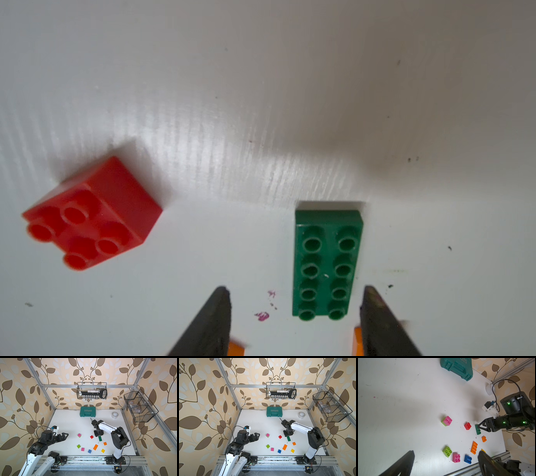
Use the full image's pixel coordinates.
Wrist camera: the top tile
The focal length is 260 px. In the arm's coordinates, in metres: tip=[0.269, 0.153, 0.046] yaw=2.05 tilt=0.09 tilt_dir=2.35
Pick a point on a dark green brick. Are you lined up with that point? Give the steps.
Dark green brick: at (327, 263)
Going straight down, the gripper lands at: (287, 225)
Error right in the picture ≈ 0.019 m
Error up in the picture ≈ -0.012 m
Picture right, in the arm's axes = (cos(yaw), sin(yaw)) = (cos(2.05), sin(2.05)) = (-0.461, 0.887)
Picture up, in the arm's axes = (-sin(yaw), cos(yaw)) = (-0.887, -0.461)
Move = error right × picture right + error up × picture up = 0.019 × (-0.461, 0.887) + (-0.012) × (-0.887, -0.461) = (0.002, 0.022) m
Target = tip + move = (0.269, 0.153) + (0.002, 0.022) = (0.271, 0.175) m
Length of the move = √(0.002² + 0.022²) = 0.022 m
Lined up (within 0.02 m)? 0.022 ≥ 0.02, so no
